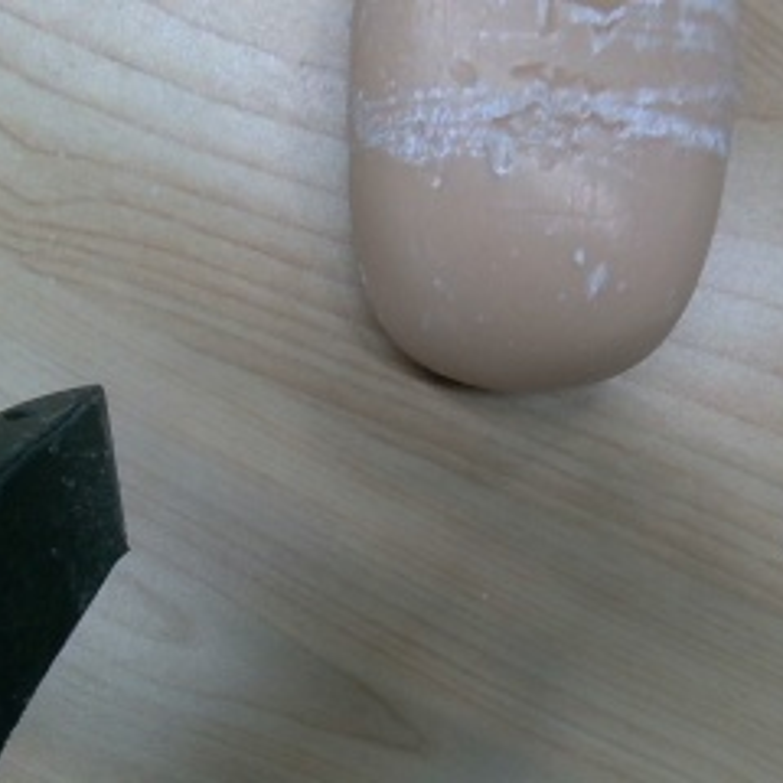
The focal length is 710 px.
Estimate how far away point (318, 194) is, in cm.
12.2
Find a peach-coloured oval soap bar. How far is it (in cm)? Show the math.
Location: (539, 106)
Edges: (353, 195), (719, 195)
Span in the image = 719 - 353 = 366 px
Physical span ≈ 5.3 cm
Depth = focal length × physical span / span in the image = 710 × 5.3 / 366 = 10.3 cm
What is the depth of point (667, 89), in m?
0.097
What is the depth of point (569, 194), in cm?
9.7
